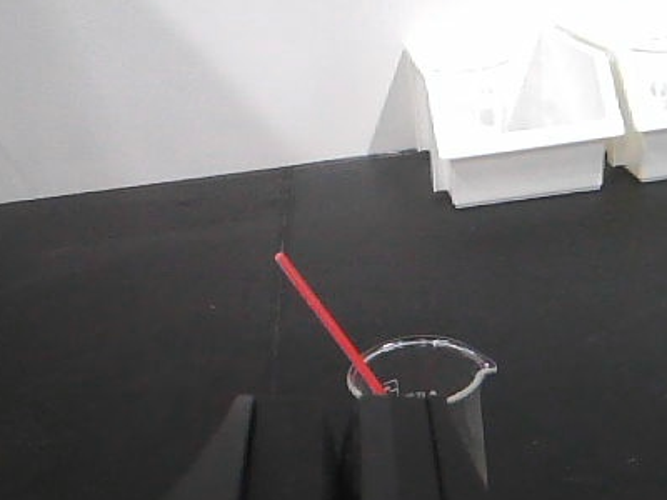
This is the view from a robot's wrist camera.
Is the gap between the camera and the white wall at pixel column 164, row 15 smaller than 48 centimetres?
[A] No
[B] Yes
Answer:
A
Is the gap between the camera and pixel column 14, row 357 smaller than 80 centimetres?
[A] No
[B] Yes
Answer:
B
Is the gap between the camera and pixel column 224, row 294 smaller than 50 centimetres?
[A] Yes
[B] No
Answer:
B
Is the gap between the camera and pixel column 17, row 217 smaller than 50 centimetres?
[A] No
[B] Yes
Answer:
A
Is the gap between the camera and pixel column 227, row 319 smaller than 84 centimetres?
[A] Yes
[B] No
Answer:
A
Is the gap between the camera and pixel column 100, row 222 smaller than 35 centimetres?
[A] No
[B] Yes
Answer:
A
